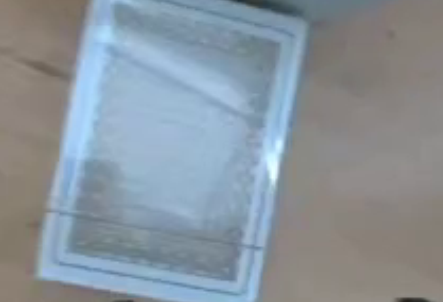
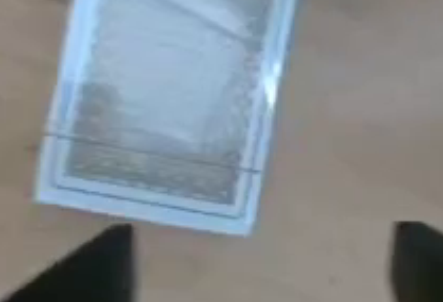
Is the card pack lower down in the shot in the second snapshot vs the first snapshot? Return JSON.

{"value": "no"}

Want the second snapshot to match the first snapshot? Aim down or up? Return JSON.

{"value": "up"}

